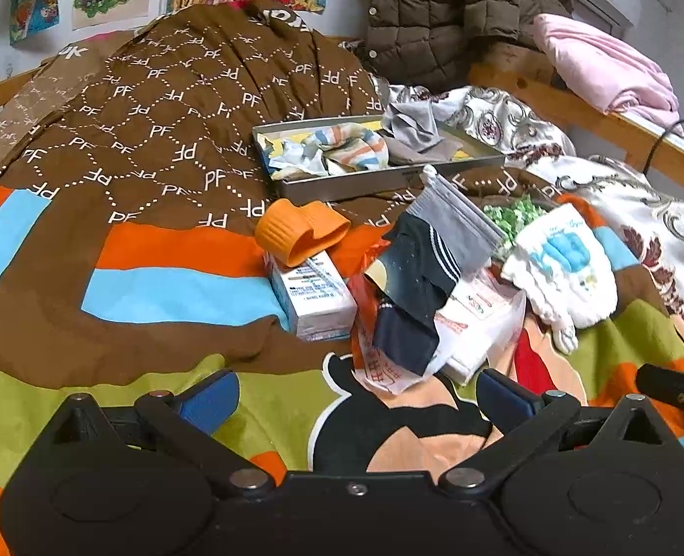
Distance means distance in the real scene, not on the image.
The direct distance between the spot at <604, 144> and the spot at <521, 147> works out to 0.162 metres.
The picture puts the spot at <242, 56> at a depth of 0.597 metres.
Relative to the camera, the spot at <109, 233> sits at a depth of 0.303 metres.
